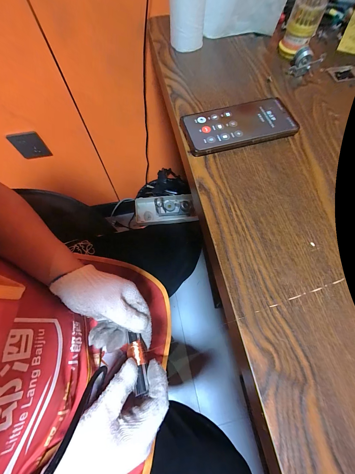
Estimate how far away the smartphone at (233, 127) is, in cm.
28.9
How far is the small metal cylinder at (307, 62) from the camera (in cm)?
34.3
